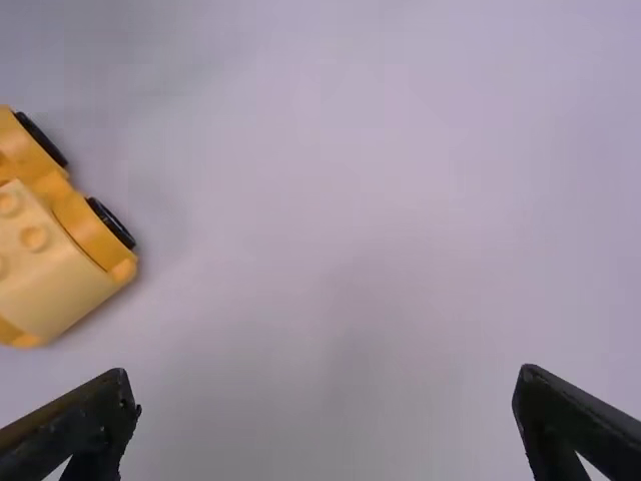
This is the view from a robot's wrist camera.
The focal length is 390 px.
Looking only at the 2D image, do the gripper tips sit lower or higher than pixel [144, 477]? Higher
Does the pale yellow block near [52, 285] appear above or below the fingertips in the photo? Above
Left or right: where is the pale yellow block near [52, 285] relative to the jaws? Left
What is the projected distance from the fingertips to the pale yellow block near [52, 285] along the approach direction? Approximately 0.046 metres
